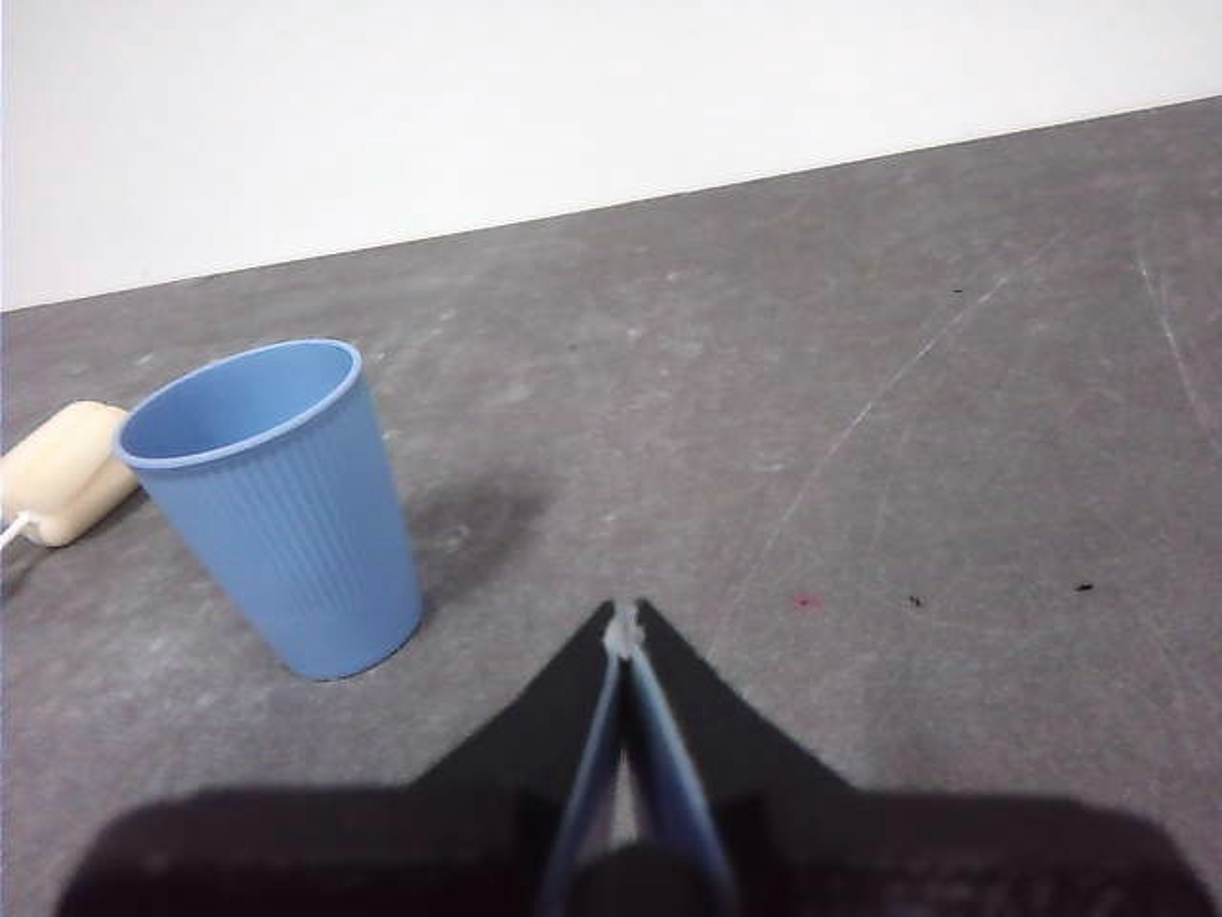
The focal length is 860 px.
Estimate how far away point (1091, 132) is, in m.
0.641
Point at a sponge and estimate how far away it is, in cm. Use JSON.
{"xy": [69, 472], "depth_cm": 44.0}
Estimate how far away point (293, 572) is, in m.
0.285
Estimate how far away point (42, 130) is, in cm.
78.3
